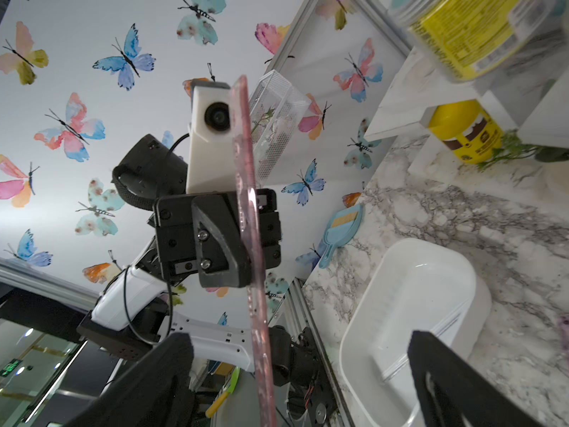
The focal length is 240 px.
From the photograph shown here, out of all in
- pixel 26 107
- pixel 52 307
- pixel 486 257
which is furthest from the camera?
pixel 52 307

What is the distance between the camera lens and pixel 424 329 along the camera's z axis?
1.202 feet

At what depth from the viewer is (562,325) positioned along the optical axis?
24.5cm

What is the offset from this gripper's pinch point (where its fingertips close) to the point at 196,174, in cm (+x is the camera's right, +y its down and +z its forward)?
(-7.0, -7.7, 8.6)

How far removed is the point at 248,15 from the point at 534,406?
812 millimetres

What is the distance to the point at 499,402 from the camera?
2.32 inches

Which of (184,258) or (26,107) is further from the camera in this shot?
(26,107)

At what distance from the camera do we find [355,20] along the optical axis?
634mm

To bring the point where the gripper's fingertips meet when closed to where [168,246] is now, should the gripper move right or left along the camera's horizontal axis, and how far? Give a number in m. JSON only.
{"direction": "left", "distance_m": 0.088}

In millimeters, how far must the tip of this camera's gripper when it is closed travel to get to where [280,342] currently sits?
459

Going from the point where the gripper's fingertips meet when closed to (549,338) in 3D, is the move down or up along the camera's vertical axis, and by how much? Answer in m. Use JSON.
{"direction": "down", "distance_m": 0.078}

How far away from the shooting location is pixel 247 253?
125 mm

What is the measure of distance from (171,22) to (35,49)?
30.3cm

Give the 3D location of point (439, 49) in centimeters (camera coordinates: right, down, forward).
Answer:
(12.8, -12.6, 19.1)

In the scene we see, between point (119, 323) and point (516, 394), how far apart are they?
1.757 ft

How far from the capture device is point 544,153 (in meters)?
0.229

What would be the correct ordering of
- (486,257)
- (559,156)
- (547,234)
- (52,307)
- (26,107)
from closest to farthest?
(559,156), (547,234), (486,257), (26,107), (52,307)

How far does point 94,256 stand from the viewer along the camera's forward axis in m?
0.692

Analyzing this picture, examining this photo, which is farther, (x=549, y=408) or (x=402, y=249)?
(x=402, y=249)

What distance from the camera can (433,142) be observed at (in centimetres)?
51.5

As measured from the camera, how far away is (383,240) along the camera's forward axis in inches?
21.24

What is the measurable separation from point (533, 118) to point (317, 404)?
1.754 ft

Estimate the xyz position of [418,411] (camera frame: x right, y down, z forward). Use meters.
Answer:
(0.155, 0.213, 0.271)

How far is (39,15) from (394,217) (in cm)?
89.3

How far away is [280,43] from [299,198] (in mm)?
395

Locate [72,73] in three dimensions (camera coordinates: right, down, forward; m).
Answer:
(-0.498, -0.307, 0.580)

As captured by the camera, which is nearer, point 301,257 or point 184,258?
point 184,258
